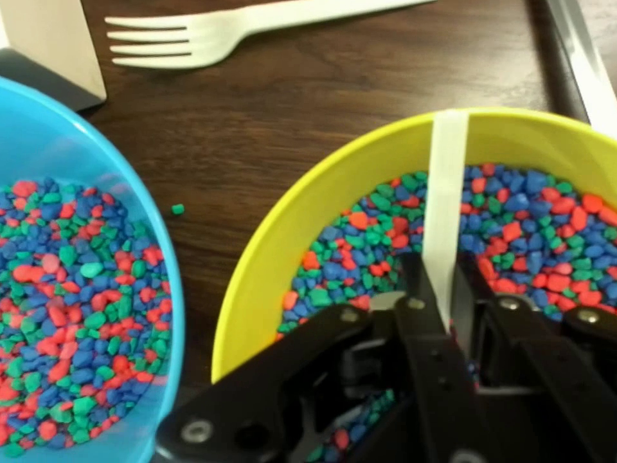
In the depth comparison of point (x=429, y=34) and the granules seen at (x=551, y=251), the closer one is the granules seen at (x=551, y=251).
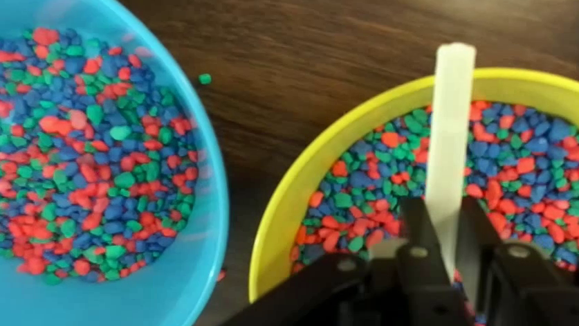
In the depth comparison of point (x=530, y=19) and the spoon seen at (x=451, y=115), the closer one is the spoon seen at (x=451, y=115).
